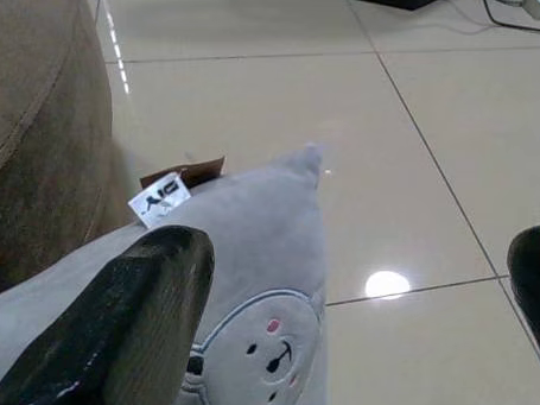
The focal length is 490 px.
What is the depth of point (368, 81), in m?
0.953
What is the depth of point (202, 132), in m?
0.806
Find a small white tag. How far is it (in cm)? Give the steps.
Location: (165, 194)
Opposite edges: (138, 216), (182, 181)
Size in pixels = √((182 - 138)² + (216 - 181)²) = 56 px
Real size ≈ 2.8 cm
Distance = focal length × real size / size in pixels = 490 × 2.8 / 56 = 24.5 cm
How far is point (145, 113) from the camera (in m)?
0.819
